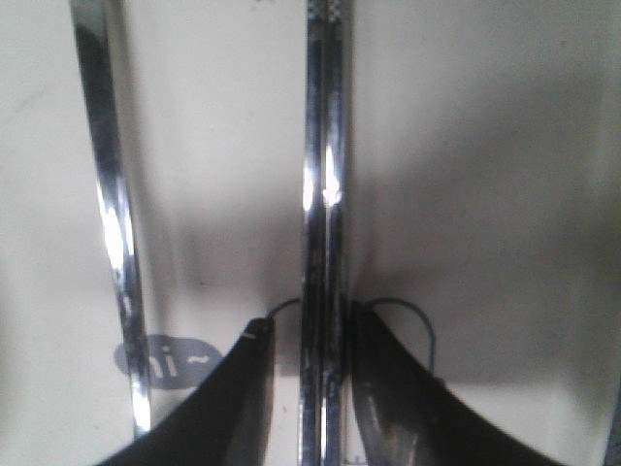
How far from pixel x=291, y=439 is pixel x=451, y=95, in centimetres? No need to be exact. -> Approximately 11 cm
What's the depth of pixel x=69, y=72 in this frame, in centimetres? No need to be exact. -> Approximately 12 cm
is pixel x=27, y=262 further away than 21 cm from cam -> No
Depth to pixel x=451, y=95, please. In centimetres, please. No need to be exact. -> Approximately 11 cm
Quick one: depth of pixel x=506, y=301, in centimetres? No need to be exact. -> Approximately 12 cm
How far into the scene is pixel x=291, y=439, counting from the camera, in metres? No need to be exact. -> Approximately 0.14 m
